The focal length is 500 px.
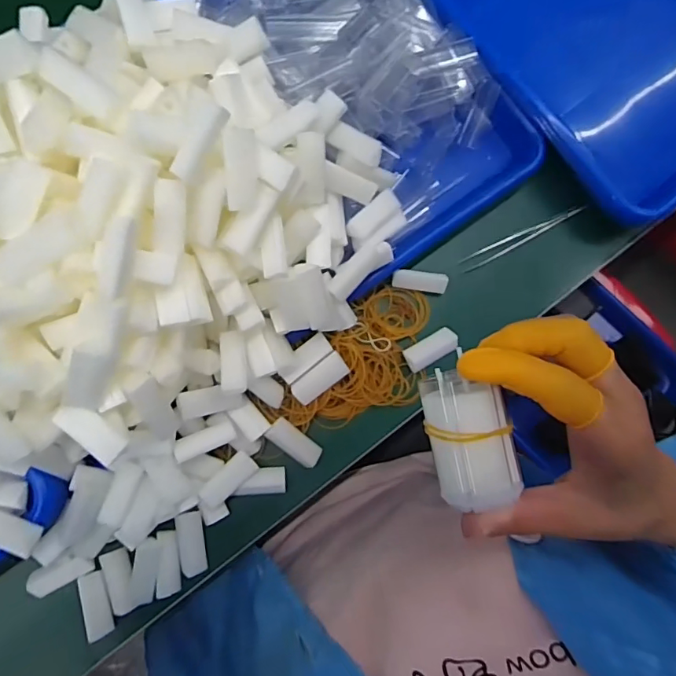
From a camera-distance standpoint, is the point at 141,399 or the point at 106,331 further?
the point at 141,399

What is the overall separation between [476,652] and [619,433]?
5.34 inches

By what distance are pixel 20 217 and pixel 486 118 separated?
0.37m

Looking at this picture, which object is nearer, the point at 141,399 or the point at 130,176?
the point at 130,176

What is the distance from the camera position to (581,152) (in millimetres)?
427

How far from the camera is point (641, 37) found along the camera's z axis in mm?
596

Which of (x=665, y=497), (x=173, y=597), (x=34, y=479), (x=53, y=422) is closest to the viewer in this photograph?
(x=665, y=497)

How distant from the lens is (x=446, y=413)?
232 millimetres

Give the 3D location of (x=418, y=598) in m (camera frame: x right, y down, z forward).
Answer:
(0.047, 0.151, 0.289)

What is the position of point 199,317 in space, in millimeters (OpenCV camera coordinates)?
(-88, -13, 317)

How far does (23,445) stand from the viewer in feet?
0.99

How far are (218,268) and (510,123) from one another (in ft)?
0.97

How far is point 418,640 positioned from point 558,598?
79 mm

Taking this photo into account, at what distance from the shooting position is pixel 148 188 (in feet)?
0.95

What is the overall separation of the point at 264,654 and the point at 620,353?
62.4 cm

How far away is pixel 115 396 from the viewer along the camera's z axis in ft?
1.02

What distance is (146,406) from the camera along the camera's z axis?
0.32 metres

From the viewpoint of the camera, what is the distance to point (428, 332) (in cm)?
43.0

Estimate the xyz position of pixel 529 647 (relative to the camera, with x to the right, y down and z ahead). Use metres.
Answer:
(0.097, 0.156, 0.251)

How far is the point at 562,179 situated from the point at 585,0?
13.33 inches

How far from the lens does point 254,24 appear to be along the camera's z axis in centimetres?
33.4

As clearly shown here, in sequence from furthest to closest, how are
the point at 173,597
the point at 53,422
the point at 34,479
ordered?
the point at 173,597 > the point at 34,479 > the point at 53,422

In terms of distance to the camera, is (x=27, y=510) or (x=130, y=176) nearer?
(x=130, y=176)
